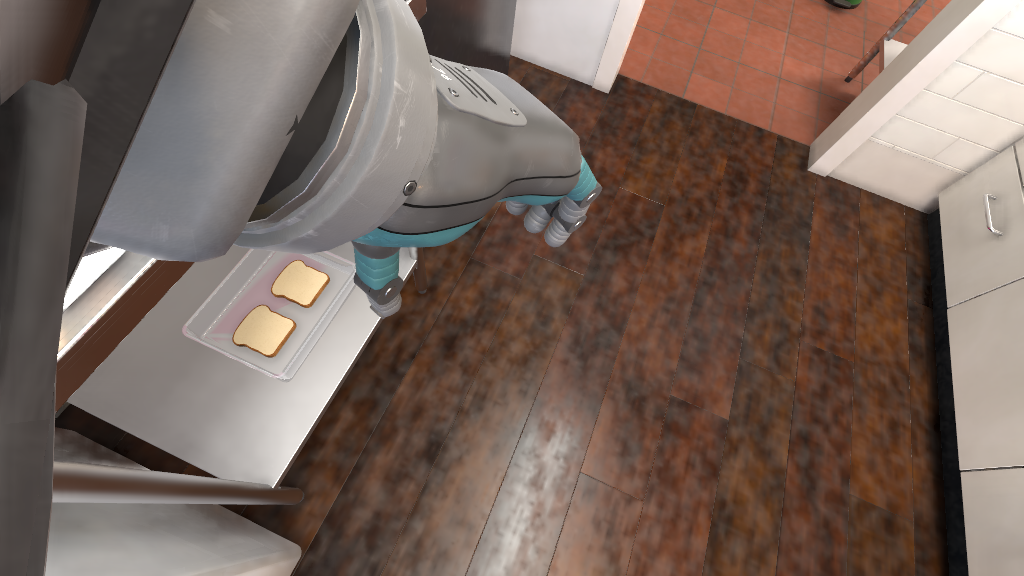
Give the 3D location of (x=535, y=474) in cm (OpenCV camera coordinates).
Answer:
(6.3, 50.1, 116.8)

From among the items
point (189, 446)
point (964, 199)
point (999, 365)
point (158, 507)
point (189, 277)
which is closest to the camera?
point (158, 507)

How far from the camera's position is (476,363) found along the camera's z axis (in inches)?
50.64

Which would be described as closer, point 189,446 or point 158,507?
point 158,507

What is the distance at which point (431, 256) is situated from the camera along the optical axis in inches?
56.32

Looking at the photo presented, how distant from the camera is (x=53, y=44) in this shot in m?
0.02

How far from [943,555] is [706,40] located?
7.188 ft

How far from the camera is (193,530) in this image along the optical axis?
763 mm

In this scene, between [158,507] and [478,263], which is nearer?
[158,507]

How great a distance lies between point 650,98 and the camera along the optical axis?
6.258ft

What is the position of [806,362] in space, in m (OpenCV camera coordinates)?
(0.956, 0.242, 1.412)

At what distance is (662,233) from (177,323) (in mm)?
1474

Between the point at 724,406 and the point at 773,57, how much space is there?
1835 millimetres

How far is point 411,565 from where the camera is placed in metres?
1.05

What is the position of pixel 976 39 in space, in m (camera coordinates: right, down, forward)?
(1.366, -0.731, 1.279)

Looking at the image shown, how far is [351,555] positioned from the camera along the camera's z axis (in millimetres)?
1041

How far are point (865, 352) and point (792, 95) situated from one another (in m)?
1.26

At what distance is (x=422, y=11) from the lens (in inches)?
24.17

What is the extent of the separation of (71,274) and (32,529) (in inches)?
0.65

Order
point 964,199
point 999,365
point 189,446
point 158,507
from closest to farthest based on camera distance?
point 158,507 < point 189,446 < point 999,365 < point 964,199

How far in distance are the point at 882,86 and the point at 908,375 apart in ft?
3.28

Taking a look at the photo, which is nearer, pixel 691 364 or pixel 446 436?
pixel 446 436

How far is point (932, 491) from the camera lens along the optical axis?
49.95 inches
